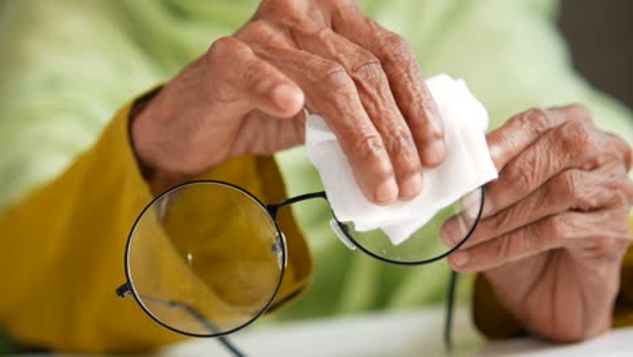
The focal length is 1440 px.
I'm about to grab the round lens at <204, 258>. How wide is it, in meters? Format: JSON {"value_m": 0.051}
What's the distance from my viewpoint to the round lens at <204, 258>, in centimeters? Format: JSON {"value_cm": 48.8}
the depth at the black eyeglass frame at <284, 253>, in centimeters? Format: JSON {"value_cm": 45.7}
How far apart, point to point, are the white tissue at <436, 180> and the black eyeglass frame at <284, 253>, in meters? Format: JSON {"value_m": 0.055}
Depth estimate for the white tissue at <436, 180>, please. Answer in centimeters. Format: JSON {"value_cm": 44.0}
